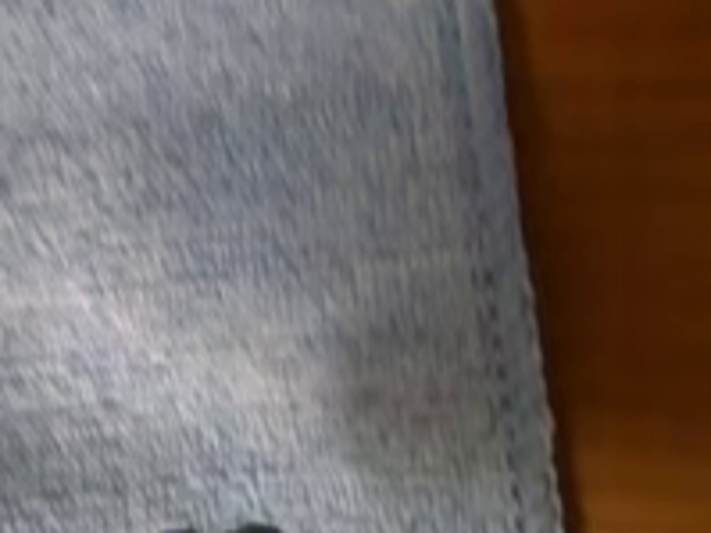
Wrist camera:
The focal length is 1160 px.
For this image, determine the depth of the spot at pixel 273,506. Tell me briefly.
=> The distance from the camera to the spot at pixel 273,506 is 4.9 in.
What's the range from the camera to the spot at pixel 162,91? Tell me briefly.
=> From the lens, the spot at pixel 162,91 is about 4.7 in away.
What's the camera's distance to the spot at pixel 130,384? Tell me briefly.
=> The spot at pixel 130,384 sits 4.9 in from the camera.
